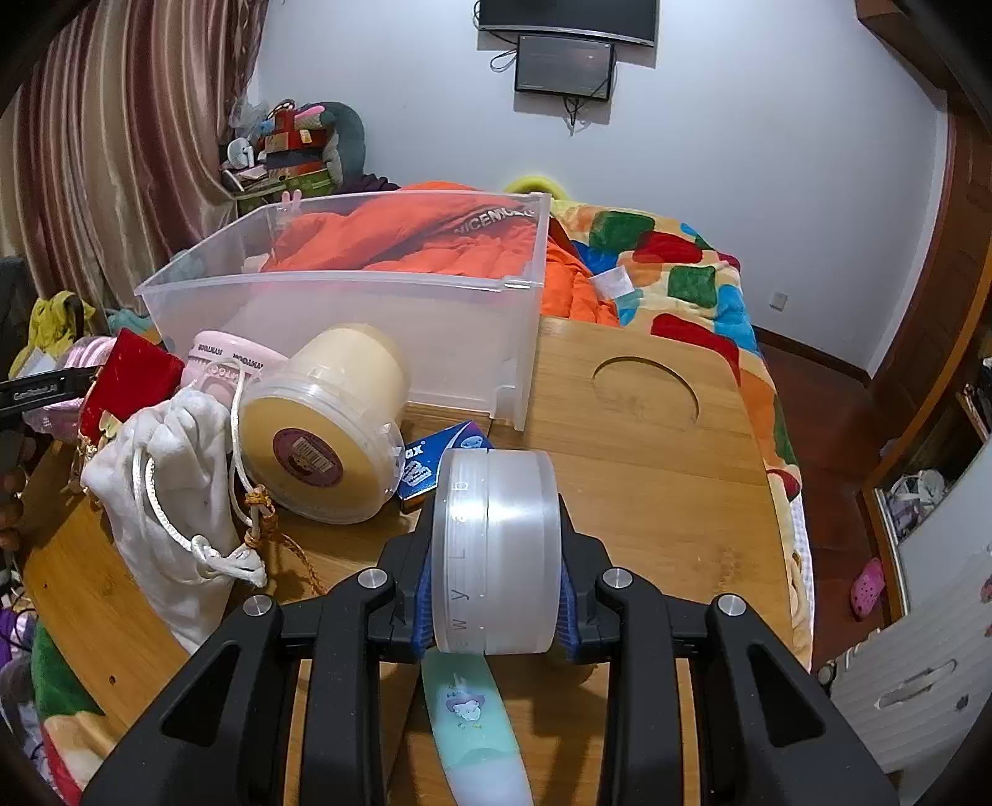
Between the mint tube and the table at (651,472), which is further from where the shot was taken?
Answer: table
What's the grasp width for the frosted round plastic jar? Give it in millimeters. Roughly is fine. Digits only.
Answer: 30
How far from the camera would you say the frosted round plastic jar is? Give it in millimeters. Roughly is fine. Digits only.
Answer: 82
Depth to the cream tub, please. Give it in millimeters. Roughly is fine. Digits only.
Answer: 111
